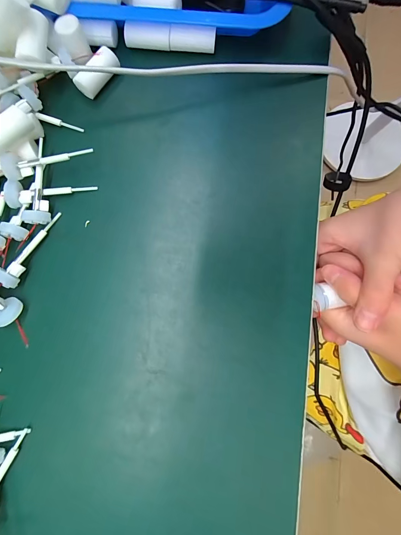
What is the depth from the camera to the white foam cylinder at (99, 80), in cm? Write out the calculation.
Opposite edges: (114, 53), (80, 92)
True size across the view ~ 4.4 cm
Apparent size = sqrt((114 - 80)**2 + (92 - 53)**2) = 52 px
Focal length ~ 290 px
Distance from the camera = focal length * true size / apparent size = 290 * 4.4 / 52 = 24.5 cm
